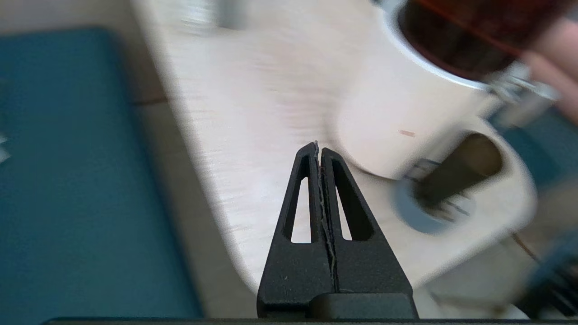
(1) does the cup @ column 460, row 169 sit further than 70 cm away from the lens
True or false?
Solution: False.
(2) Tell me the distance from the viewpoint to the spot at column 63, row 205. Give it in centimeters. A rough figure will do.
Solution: ~69 cm.
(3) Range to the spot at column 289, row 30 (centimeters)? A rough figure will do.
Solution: ~78 cm.
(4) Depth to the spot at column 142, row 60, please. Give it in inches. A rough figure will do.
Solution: ~49 in.
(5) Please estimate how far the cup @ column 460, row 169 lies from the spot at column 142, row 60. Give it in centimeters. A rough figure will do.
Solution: ~129 cm.
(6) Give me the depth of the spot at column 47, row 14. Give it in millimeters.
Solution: ~961 mm.
